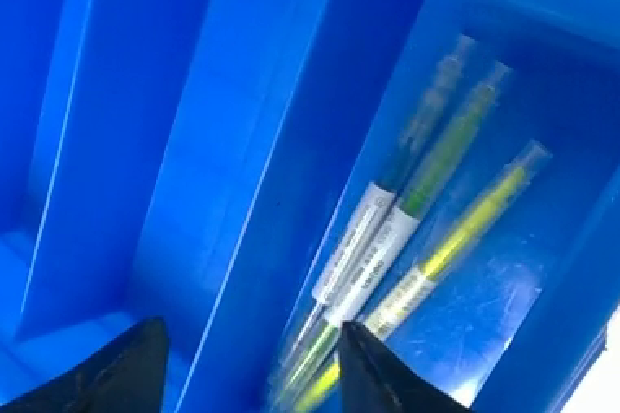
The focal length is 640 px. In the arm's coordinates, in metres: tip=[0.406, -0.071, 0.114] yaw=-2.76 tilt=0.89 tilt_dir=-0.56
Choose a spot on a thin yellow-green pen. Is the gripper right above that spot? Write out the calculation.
Thin yellow-green pen: at (493, 202)
Where the gripper would land: (398, 277)
Offset right in the image ≈ 0.029 m
Offset up in the image ≈ 0.026 m
Image right, in the arm's axes = (cos(yaw), sin(yaw)) = (cos(-2.76), sin(-2.76)) = (-0.928, -0.372)
Image up, in the arm's axes = (-sin(yaw), cos(yaw)) = (0.372, -0.928)
Move = offset right * image right + offset up * image up = 0.029 * (-0.928, -0.372) + 0.026 * (0.372, -0.928) = (-0.017, -0.035) m
New position = tip + move = (0.406, -0.071) + (-0.017, -0.035) = (0.389, -0.106) m
Length of the move = sqrt((-0.017)^2 + (-0.035)^2) = 0.039 m
Lined up (within 0.02 m)? 0.039 >= 0.02, so no
